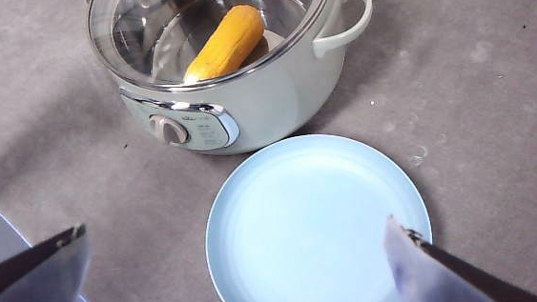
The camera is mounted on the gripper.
end-effector offset to the yellow-orange corn cob located at (225, 43): 15 mm to the left; 18 mm up; 334 mm forward
